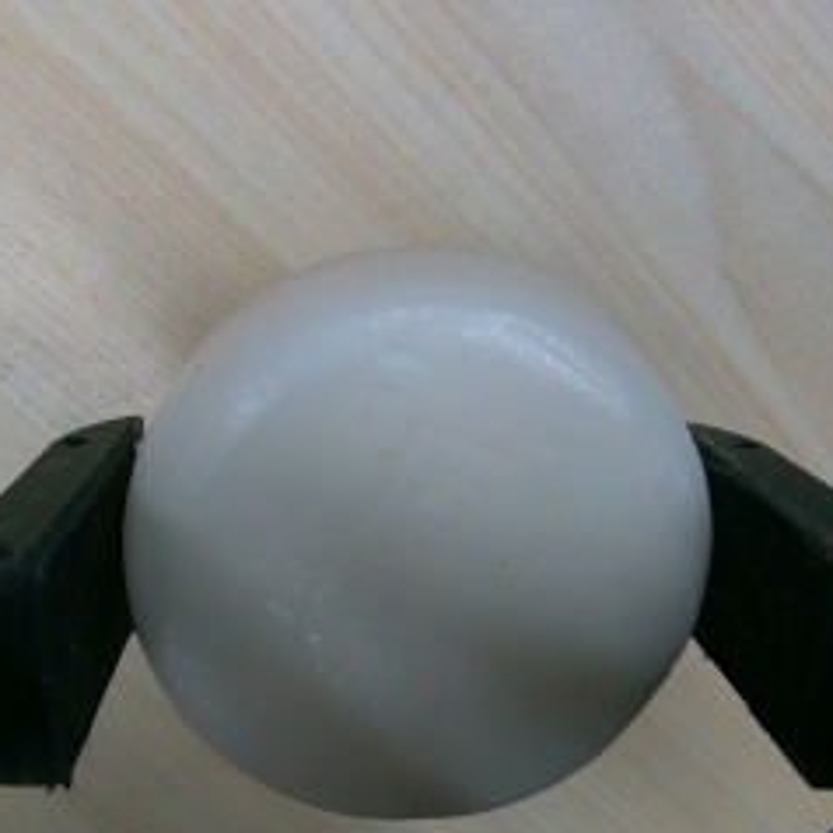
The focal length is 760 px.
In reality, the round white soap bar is 2.5 inches wide.
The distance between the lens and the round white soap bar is 3.0 inches.
